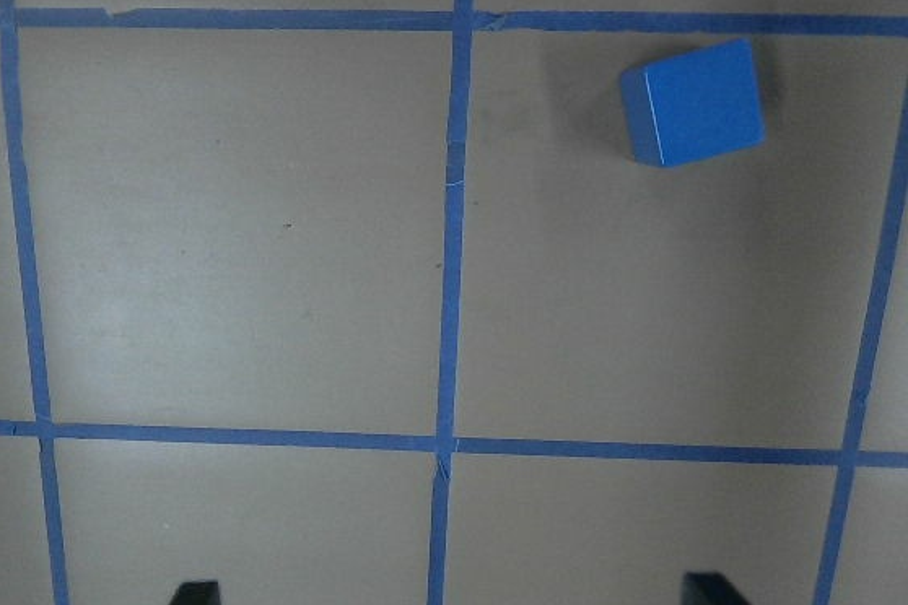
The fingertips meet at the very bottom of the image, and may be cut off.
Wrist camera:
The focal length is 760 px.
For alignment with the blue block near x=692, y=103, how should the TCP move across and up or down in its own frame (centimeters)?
It's 13 cm right and 14 cm up in the gripper's frame.
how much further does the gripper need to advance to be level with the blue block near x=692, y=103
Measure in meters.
Approx. 0.21 m.
